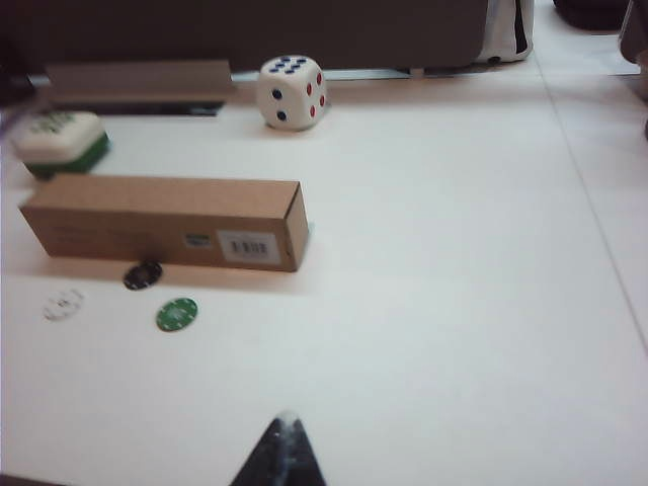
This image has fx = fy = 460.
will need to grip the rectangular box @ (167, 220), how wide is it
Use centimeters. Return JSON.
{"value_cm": 8.8}

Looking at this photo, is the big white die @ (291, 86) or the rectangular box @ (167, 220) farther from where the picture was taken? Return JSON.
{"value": "big white die"}

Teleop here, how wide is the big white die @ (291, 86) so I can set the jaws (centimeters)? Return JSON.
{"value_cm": 10.6}

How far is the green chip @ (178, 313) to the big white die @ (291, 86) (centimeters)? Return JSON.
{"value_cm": 36.3}

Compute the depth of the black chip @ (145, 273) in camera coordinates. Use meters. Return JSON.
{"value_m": 0.483}

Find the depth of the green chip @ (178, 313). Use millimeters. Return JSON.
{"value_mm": 436}

